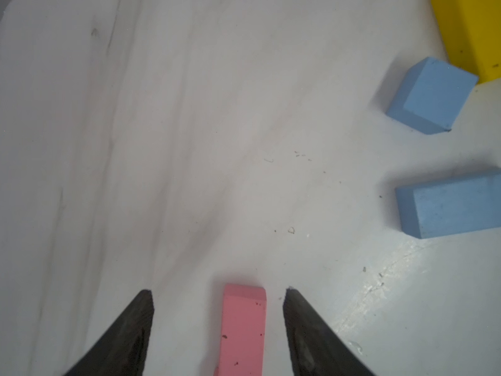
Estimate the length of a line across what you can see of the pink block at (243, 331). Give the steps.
Physical size: about 2.8 cm
Opposite edges: (221, 329), (264, 333)
Size in the image = sqrt((264 - 221)^2 + (333 - 329)^2) = 43 px
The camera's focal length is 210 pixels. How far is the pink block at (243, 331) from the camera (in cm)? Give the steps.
Distance from the camera = focal length * physical size / size in the image = 210 * 2.8 / 43 = 13.7 cm
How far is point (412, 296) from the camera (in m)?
0.135
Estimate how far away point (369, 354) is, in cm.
14.0
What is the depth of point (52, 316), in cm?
17.3
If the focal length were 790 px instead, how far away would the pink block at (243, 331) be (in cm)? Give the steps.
Distance from the camera = focal length * physical size / size in the image = 790 * 2.8 / 43 = 51.4 cm
